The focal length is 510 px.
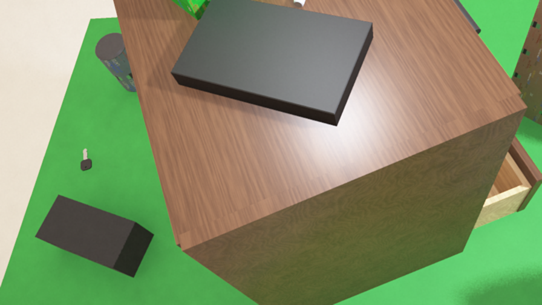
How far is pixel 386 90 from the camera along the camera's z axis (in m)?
0.435

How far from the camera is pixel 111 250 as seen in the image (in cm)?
83.8

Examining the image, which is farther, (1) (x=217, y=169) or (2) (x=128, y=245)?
(2) (x=128, y=245)

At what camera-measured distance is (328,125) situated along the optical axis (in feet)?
1.419

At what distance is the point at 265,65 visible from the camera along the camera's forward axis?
0.447 metres

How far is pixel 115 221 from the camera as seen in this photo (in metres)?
0.860

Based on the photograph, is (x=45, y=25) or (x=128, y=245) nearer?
(x=128, y=245)

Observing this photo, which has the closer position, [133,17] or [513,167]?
[133,17]

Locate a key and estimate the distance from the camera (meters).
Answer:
(86, 161), 1.019 meters

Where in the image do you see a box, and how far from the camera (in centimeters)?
(276, 57), 44.8 centimeters

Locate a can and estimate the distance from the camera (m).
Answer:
(115,59), 0.972 m

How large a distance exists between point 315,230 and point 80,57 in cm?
87.7

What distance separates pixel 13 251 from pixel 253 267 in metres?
0.666

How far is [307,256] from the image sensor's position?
0.538 m

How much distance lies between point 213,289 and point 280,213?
19.05 inches

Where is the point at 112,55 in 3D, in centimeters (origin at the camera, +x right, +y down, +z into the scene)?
(-30.2, -18.4, 96.6)

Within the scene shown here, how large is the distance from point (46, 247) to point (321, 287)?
56.7 centimetres

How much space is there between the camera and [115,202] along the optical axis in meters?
0.967

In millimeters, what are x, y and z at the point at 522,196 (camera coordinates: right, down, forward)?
(359, 63, 722)

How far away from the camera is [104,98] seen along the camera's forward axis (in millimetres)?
1084
